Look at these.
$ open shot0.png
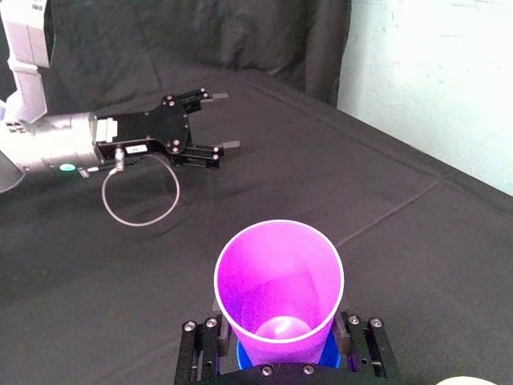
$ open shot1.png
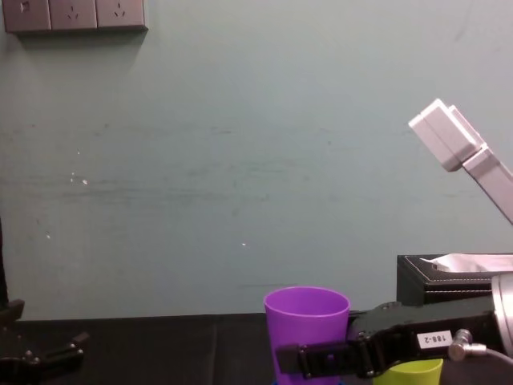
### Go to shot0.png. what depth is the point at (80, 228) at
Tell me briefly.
Estimated at 41.5 centimetres.

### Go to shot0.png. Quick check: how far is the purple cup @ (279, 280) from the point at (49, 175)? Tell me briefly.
Just about 49.6 centimetres.

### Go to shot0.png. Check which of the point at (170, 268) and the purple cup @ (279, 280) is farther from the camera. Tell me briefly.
The more distant is the point at (170, 268).

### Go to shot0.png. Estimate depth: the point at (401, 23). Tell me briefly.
Maybe 71.4 centimetres.

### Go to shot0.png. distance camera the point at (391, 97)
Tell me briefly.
Estimated at 81.6 centimetres.

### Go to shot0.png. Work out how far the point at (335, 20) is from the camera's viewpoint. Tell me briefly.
The depth is 66.6 centimetres.

